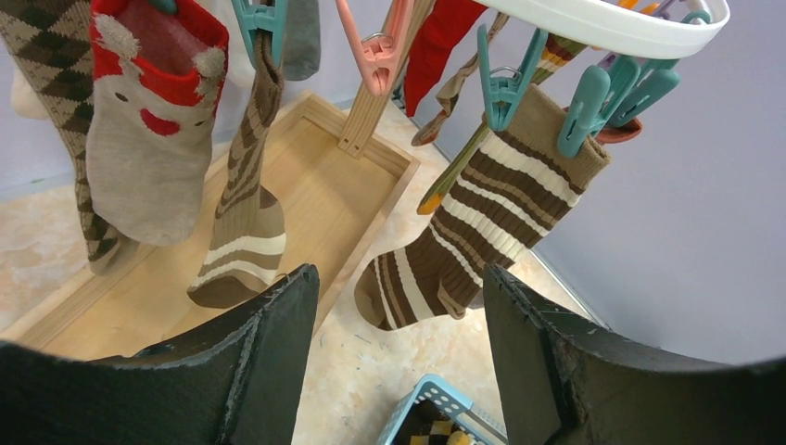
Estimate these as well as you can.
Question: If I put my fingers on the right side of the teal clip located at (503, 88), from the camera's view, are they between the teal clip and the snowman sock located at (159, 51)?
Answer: no

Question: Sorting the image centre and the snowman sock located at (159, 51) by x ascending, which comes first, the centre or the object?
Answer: the object

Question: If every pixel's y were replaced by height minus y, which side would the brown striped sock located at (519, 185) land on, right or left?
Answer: right

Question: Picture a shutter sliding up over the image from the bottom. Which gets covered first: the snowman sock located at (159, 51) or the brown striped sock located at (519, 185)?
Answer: the brown striped sock

